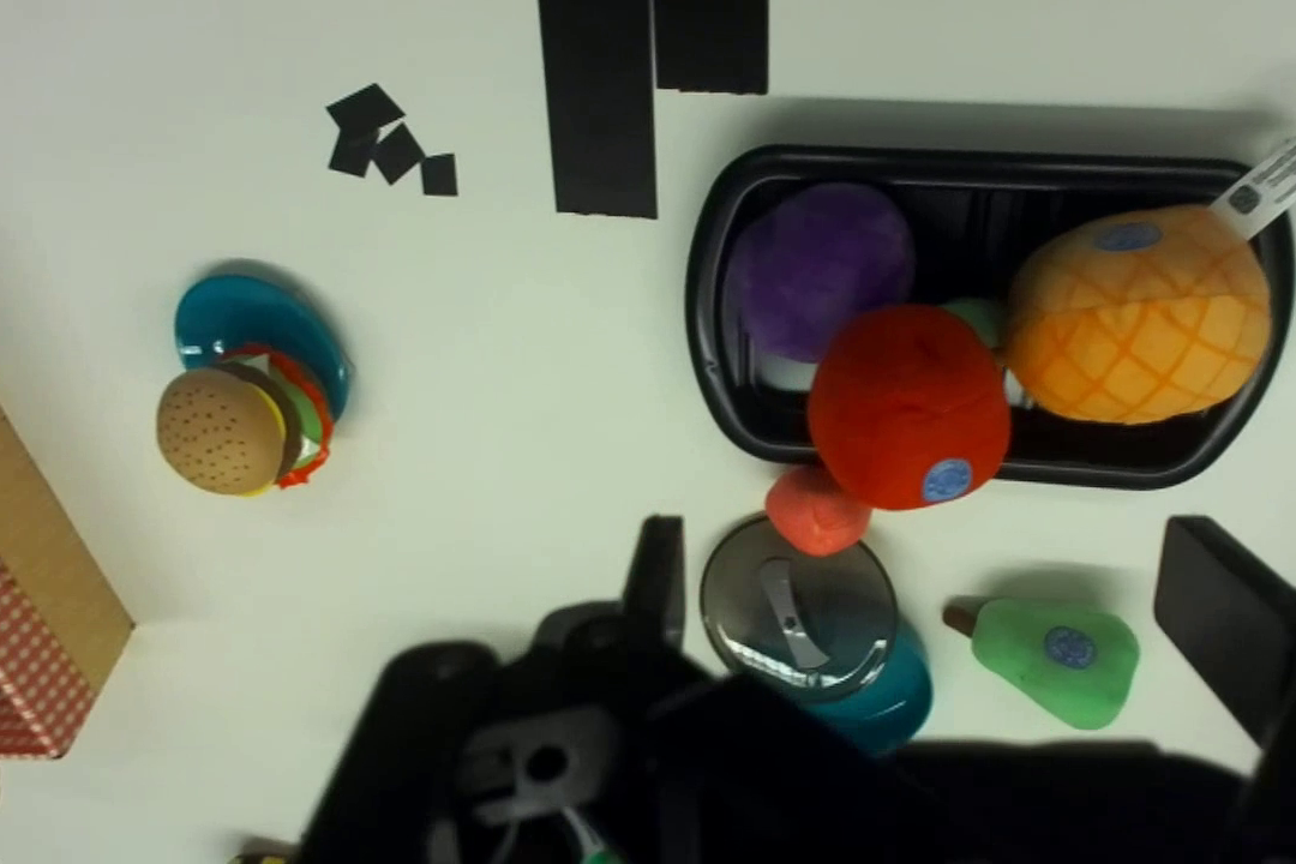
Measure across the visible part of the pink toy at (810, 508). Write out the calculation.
Actual size ~ 4.9 cm
Opposite edges: (776, 480), (852, 544)
Apparent size = sqrt((852 - 776)**2 + (544 - 480)**2) = 99 px
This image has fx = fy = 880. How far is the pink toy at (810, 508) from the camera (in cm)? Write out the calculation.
Distance = focal length * actual size / apparent size = 880 * 4.9 / 99 = 43.6 cm
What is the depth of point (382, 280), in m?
0.457
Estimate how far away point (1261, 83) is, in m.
0.352
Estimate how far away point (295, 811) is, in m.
0.711
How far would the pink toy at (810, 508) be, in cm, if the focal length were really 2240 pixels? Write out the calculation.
Distance = focal length * actual size / apparent size = 2240 * 4.9 / 99 = 110.9 cm
